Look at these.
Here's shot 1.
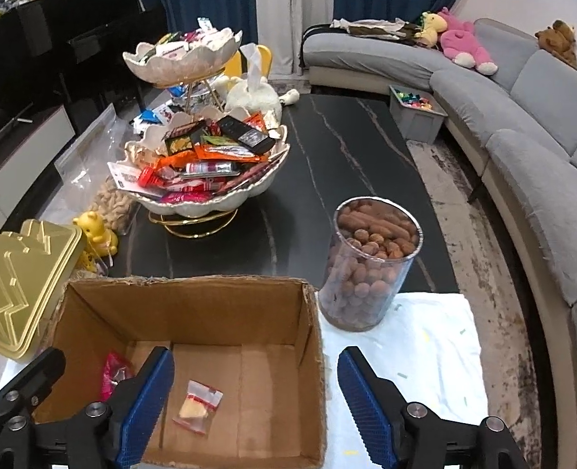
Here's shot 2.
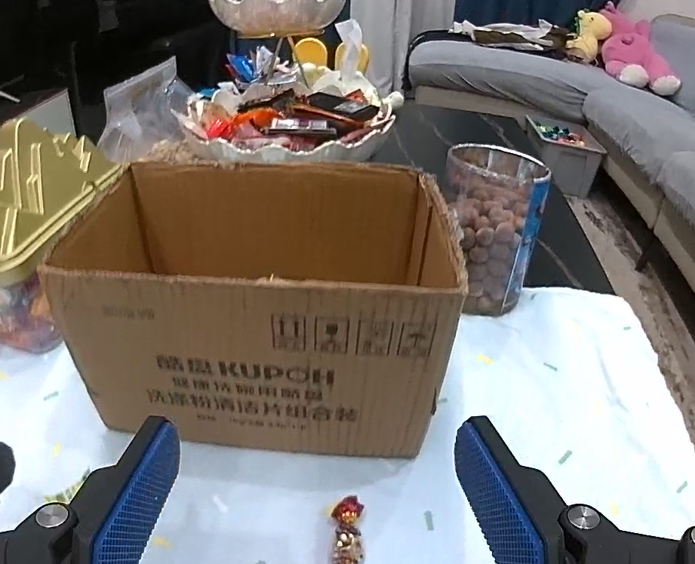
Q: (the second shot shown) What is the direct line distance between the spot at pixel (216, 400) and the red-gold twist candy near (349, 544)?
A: 4.7 inches.
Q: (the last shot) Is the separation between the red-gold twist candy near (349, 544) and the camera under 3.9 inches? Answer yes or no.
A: No.
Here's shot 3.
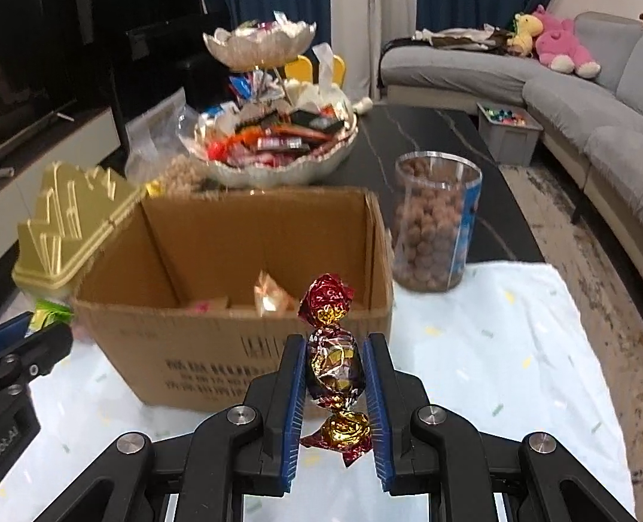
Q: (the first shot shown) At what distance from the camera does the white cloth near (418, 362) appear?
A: 12.9 inches.
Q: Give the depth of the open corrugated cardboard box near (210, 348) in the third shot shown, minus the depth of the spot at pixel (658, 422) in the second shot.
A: -3.3 inches.
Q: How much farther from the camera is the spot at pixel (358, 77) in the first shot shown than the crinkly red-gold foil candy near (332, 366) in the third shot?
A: 55.2 inches.
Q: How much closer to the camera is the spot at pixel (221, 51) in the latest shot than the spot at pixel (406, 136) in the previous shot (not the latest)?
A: 13.3 inches.
